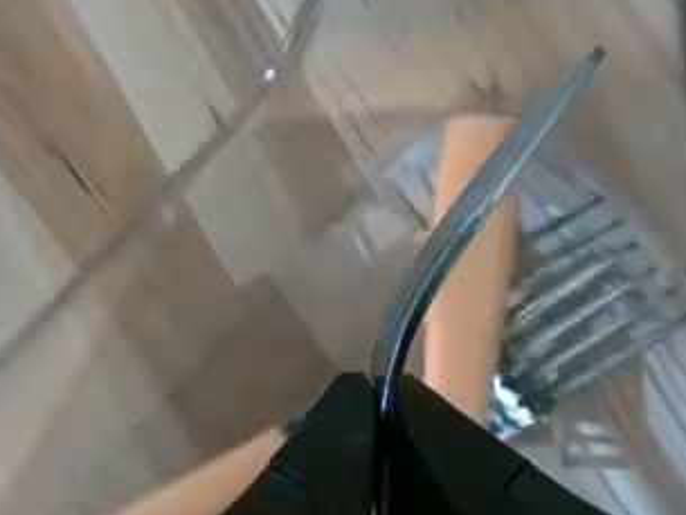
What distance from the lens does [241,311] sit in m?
0.19

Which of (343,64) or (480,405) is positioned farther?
(343,64)

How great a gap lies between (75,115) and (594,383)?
0.15 meters

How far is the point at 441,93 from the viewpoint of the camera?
0.19 meters

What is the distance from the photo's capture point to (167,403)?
19.4 centimetres

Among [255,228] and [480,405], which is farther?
[255,228]

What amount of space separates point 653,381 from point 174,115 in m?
0.14

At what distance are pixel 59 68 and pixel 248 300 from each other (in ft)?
0.28

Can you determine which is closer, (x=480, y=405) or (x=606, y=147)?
(x=480, y=405)

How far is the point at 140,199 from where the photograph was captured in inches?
7.80

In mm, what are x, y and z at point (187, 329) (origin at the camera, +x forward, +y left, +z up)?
(194, 42, -19)

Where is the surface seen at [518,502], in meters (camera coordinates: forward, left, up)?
(0.066, -0.016, -0.022)

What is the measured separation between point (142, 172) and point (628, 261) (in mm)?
129

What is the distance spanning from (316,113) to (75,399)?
10.2cm

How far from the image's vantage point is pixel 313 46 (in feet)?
0.64

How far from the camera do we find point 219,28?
0.651 ft

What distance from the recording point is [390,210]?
190 millimetres

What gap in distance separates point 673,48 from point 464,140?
0.192 feet

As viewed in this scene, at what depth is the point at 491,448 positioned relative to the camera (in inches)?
3.10

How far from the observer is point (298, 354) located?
0.19 metres

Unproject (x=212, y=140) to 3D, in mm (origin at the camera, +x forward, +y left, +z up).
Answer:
(197, 35, 32)
